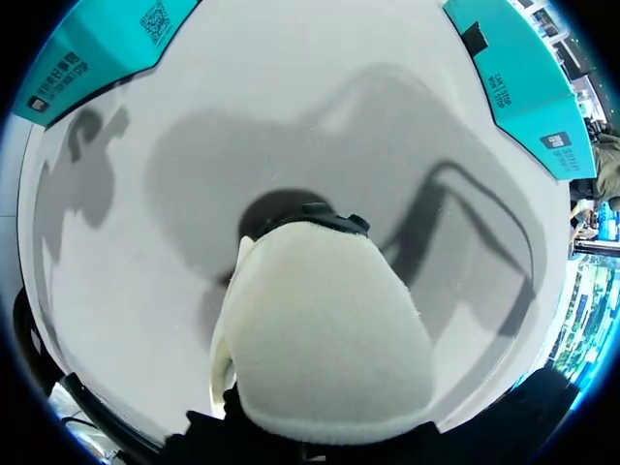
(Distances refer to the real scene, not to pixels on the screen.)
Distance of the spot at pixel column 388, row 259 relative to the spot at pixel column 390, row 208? 3.8 centimetres
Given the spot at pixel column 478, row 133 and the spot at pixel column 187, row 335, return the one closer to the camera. The spot at pixel column 187, row 335
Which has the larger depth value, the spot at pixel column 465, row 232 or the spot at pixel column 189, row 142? The spot at pixel column 465, row 232
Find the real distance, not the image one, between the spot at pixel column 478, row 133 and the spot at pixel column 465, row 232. 11.7 centimetres
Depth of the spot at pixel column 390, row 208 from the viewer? 14.7 centimetres
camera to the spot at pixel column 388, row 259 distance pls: 14.8 centimetres
